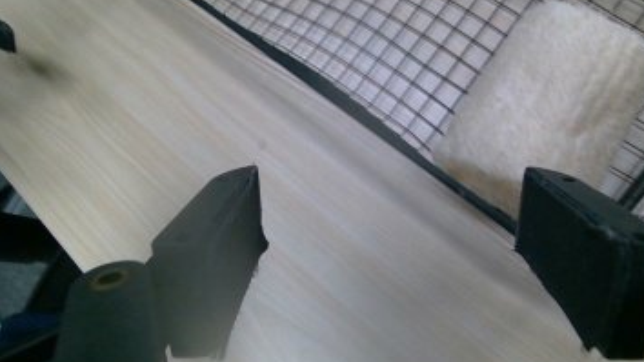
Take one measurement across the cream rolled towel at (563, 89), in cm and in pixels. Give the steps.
Physical span: about 8.2 cm
Endpoints: (493, 204), (606, 20)
Span in the image = sqrt((606 - 493)^2 + (204 - 20)^2) = 216 px
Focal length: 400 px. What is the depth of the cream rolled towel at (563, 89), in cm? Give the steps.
Depth = focal length * physical span / span in the image = 400 * 8.2 / 216 = 15.2 cm
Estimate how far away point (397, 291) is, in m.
0.211
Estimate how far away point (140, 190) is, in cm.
27.5
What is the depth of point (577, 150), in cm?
14.3
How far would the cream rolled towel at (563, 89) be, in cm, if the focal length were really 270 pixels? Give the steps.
Depth = focal length * physical span / span in the image = 270 * 8.2 / 216 = 10.2 cm
